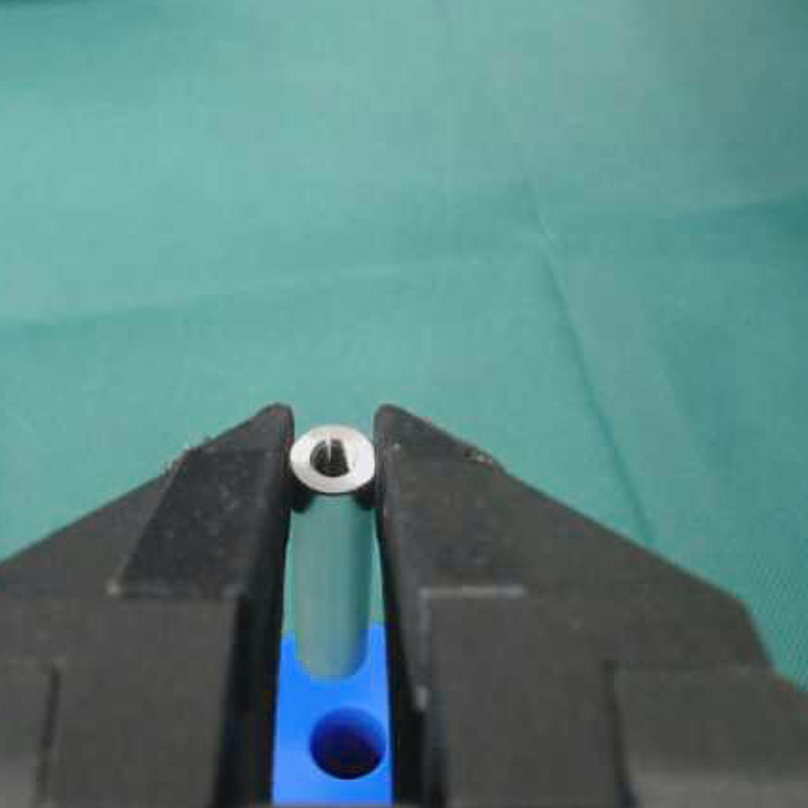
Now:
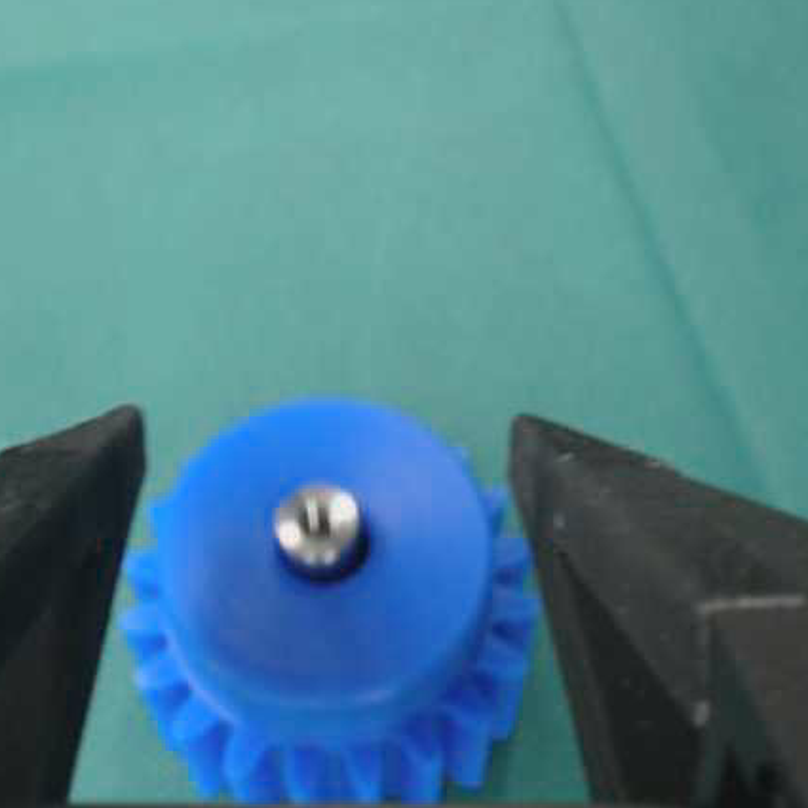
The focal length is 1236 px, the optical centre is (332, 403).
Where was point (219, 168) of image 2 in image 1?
[258, 406]
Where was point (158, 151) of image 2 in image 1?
[207, 390]
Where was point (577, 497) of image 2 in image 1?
on the gripper
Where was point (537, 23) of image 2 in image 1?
[528, 283]
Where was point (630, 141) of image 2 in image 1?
[607, 388]
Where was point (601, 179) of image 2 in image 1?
[582, 421]
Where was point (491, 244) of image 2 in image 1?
hidden
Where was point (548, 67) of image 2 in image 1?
[538, 321]
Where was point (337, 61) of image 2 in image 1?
[359, 313]
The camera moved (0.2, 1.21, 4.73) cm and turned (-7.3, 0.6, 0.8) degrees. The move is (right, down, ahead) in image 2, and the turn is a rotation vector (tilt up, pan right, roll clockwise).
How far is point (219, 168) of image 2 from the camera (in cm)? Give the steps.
Same point in image 1: (258, 406)
Lens distortion: small
Corrected for the turn = (258, 406) rotated by (7.3, -0.6, -0.8) degrees = (243, 249)
Parallax in y = 249 - 168 = 81 px
Pixels from centre = 249 - 403 = -154 px
Depth = (focal length * move down - pixels from centre * move ahead) / parallax = (1236 * 1.21 - (-154) * 4.73) / 81 = (1495.56 - (-728.42)) / 81 = 2223.98 / 81 = 27.5 cm
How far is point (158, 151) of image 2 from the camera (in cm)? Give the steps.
Same point in image 1: (207, 390)
Lens distortion: small
Corrected for the turn = (207, 390) rotated by (7.3, -0.6, -0.8) degrees = (191, 233)
Parallax in y = 233 - 151 = 82 px
Pixels from centre = 233 - 403 = -170 px
Depth = (focal length * move down - pixels from centre * move ahead) / parallax = (1236 * 1.21 - (-170) * 4.73) / 82 = (1495.56 - (-804.1)) / 82 = 2299.66 / 82 = 28.0 cm
